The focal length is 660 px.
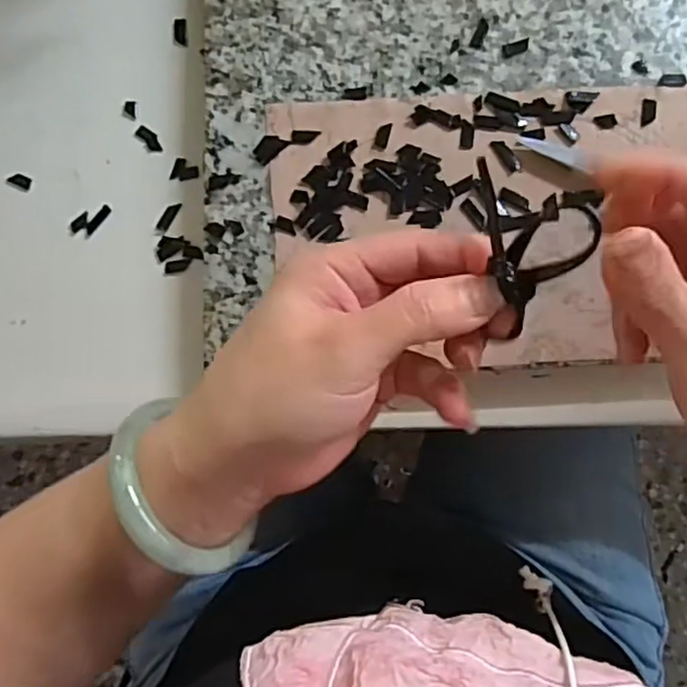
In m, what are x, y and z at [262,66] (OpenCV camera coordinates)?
(-0.045, -0.156, 0.366)

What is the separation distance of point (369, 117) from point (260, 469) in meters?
0.209

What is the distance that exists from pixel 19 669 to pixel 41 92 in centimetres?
30.4

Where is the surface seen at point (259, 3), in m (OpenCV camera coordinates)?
(-0.047, -0.194, 0.369)

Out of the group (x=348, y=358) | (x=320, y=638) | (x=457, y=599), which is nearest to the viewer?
(x=348, y=358)

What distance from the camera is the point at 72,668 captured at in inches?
11.73

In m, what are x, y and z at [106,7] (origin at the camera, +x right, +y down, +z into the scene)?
(-0.142, -0.204, 0.404)

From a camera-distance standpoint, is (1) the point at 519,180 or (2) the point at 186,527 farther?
(1) the point at 519,180

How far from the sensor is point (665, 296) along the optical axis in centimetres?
19.7

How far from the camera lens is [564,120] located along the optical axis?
0.342m

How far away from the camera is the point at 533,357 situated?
1.117ft

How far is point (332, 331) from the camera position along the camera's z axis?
0.220 m

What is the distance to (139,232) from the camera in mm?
395

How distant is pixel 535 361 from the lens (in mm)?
341

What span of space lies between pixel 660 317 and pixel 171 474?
0.172 meters

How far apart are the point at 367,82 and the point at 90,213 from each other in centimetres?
17.7

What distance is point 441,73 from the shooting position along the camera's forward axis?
354 millimetres

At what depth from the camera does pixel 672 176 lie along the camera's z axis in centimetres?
20.3

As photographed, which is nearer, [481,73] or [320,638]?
[320,638]

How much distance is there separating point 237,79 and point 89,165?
0.104 meters

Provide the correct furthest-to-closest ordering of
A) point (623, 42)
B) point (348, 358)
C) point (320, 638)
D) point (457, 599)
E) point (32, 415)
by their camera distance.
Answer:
point (457, 599), point (32, 415), point (623, 42), point (320, 638), point (348, 358)

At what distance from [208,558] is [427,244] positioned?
0.140 meters

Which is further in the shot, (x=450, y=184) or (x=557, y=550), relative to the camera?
(x=557, y=550)
